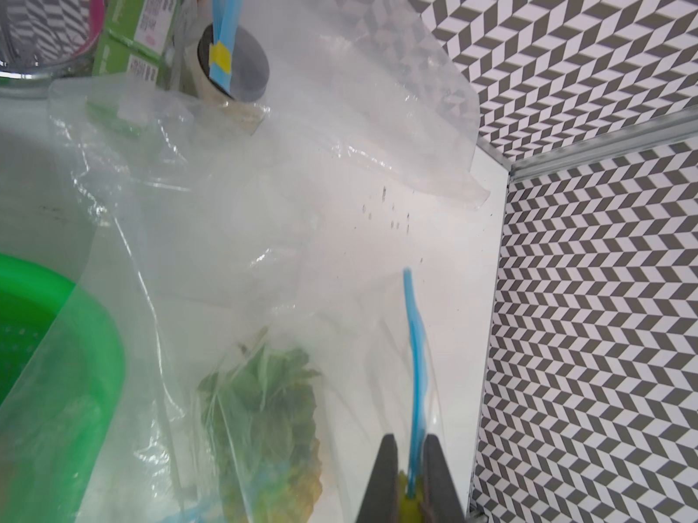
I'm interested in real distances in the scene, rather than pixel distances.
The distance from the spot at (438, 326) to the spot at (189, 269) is 37.9 centimeters.
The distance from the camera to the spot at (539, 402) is 52.5 centimeters.
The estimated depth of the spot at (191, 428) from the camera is 30.4 centimeters.
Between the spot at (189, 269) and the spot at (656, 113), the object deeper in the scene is the spot at (656, 113).
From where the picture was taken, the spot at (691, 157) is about 38.9 centimeters away.
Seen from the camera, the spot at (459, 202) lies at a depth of 52.3 centimeters.
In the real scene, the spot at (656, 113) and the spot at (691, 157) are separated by 8.4 centimeters, point to point.
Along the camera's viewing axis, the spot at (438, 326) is 49.9 centimeters out.
